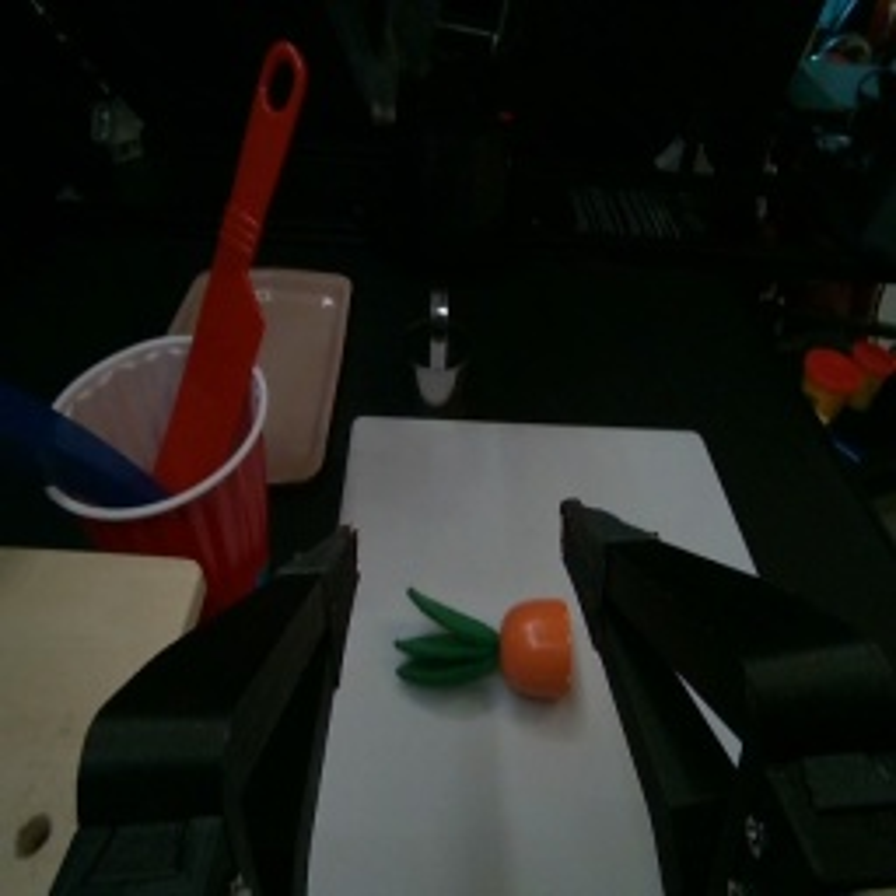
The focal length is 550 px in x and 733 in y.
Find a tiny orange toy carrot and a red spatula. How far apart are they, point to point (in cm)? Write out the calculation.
Tiny orange toy carrot: pixel (533, 645), depth ~ 28.1 cm
Red spatula: pixel (211, 393), depth ~ 27.9 cm
Offset in the image plane ~ 19.2 cm
Depth offset = 28.1 - 27.9 = 0.2 cm
Total distance = sqrt(offset in the image plane**2 + depth offset**2) = sqrt(19.2**2 + 0.2**2) = 19.2 cm
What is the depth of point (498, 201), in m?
0.570
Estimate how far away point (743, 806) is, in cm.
7.6
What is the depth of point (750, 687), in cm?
7.2
